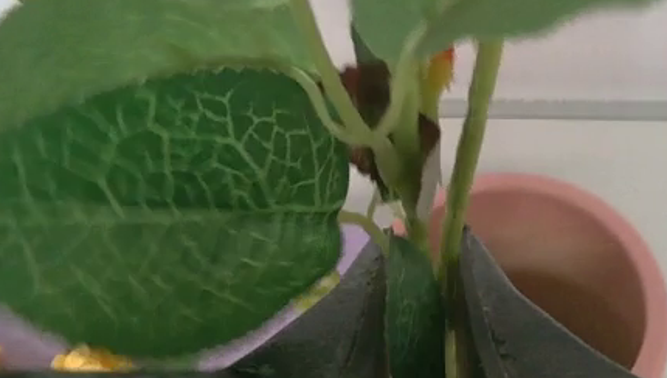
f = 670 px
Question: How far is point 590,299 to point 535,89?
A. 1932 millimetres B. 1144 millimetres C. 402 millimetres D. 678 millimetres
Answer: C.

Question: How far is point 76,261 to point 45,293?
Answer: 6 millimetres

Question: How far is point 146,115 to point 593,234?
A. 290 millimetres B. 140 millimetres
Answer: B.

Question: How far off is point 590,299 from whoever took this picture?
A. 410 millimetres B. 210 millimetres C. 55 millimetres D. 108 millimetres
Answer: B.

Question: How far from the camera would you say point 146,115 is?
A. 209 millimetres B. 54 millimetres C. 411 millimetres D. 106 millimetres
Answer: D.

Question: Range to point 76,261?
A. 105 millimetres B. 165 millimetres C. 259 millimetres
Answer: A.

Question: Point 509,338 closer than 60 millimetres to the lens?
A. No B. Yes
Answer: A.

